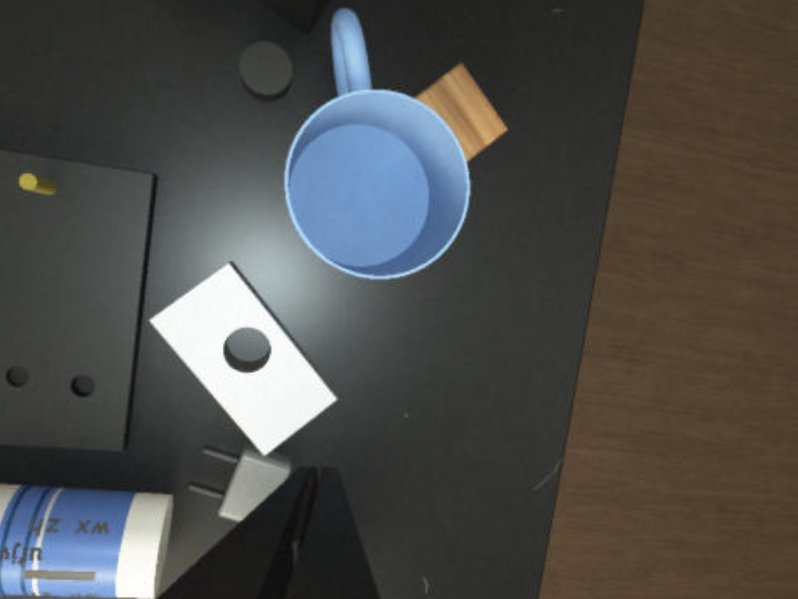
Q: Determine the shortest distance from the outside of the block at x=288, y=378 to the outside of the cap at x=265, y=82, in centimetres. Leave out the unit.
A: 7.8
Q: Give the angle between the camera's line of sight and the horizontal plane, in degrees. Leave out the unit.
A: 78
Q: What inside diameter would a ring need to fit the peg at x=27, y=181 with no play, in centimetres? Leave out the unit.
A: 0.6
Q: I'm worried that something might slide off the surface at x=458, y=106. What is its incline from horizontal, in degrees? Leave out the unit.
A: 0
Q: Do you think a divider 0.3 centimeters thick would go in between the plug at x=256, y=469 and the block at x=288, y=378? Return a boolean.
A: true
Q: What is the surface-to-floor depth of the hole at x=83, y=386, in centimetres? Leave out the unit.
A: 0.9
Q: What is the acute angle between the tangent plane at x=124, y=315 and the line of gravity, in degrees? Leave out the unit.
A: 90
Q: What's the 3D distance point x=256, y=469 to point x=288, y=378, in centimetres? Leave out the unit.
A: 5.1
